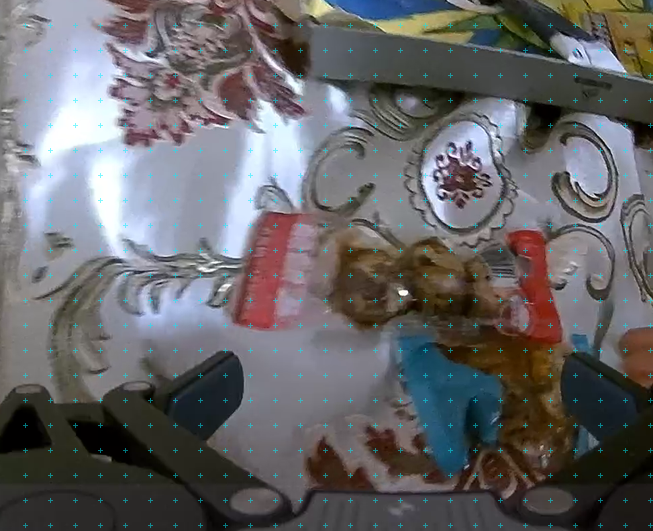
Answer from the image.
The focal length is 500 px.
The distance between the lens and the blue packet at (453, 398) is 190 mm.
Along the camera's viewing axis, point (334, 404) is 196 mm out.
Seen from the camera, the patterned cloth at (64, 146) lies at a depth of 202 mm.
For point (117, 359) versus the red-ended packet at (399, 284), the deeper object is the red-ended packet at (399, 284).
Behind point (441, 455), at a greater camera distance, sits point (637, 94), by 56 mm.
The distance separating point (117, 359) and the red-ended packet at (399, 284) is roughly 117 mm.
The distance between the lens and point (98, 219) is 197 mm.
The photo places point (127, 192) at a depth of 220 mm.
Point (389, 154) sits 274 mm from the camera.
